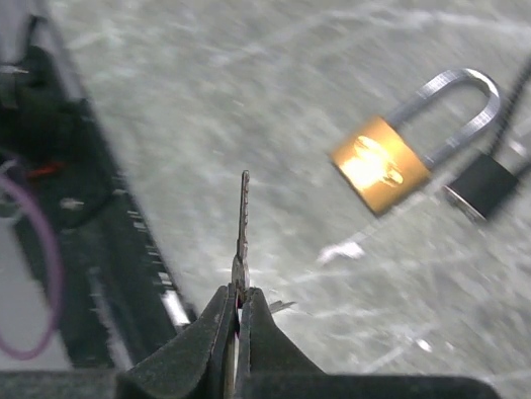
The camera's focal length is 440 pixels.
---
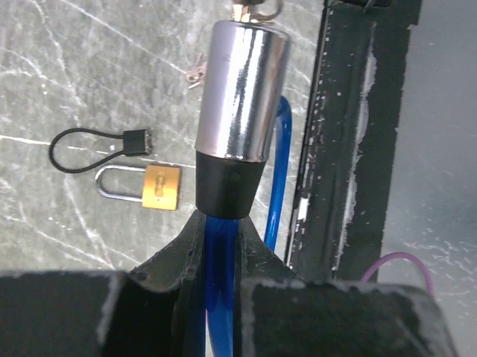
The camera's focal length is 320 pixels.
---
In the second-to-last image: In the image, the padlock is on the right.
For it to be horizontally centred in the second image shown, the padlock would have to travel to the right.
